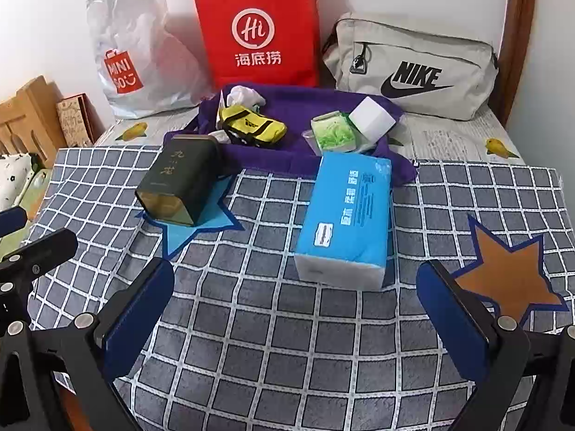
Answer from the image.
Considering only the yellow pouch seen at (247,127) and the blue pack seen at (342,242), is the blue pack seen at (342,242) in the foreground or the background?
the foreground
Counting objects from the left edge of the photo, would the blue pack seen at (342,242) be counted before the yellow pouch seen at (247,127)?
no
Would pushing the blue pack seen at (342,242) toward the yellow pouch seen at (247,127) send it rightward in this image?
no
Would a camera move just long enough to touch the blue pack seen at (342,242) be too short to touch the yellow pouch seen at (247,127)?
yes
